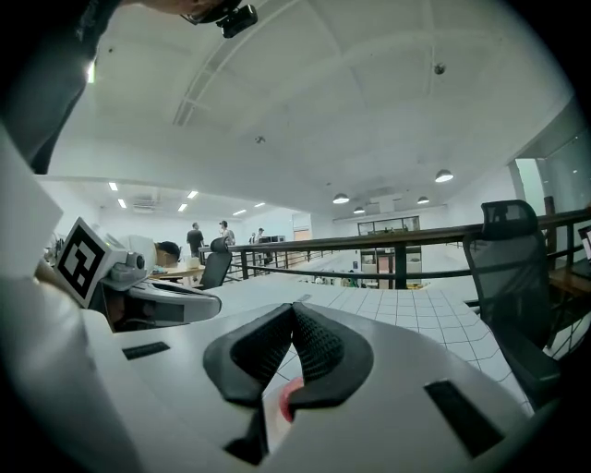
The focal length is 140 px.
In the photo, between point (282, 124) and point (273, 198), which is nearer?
point (282, 124)

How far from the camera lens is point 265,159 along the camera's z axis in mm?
3404

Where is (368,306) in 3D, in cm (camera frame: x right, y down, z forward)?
(27.7, 27.2, 46.2)

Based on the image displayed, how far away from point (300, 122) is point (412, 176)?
4.486 metres

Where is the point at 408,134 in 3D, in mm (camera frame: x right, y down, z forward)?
(2809, -2490, 2468)

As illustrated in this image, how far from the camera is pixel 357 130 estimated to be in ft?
8.948

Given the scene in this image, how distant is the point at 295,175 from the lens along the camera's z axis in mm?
4263

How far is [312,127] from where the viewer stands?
2.726 m

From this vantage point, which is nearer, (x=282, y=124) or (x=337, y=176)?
(x=282, y=124)

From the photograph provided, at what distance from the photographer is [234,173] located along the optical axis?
2862 millimetres

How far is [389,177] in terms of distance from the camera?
448.0 cm

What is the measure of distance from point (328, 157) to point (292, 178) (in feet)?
4.141

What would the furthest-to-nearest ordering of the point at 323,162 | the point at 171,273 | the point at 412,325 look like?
the point at 323,162 > the point at 171,273 > the point at 412,325

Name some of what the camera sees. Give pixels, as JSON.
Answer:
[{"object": "apple", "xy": [285, 406]}]

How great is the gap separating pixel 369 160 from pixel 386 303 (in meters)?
4.580

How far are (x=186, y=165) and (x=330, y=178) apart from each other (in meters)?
4.322

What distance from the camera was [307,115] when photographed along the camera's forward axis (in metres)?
2.401

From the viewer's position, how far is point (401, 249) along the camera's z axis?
0.668 m
